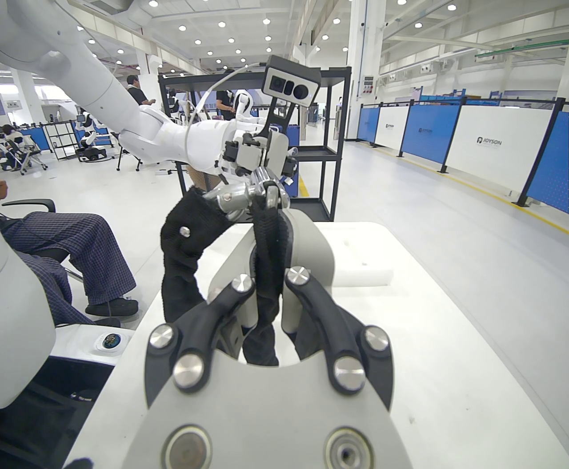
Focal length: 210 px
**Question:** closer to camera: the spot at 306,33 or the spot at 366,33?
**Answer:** The spot at 366,33

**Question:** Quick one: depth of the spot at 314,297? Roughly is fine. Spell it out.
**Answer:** Eight centimetres

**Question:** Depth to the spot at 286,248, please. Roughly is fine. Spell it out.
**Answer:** Eleven centimetres

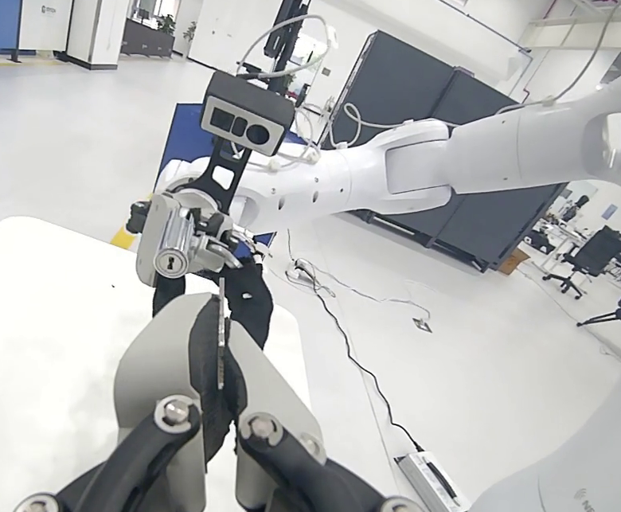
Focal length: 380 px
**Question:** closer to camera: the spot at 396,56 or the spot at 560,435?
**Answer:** The spot at 560,435

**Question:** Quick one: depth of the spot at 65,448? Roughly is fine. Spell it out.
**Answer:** Thirty-two centimetres

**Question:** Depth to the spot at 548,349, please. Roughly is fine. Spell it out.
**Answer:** Three hundred sixty-one centimetres

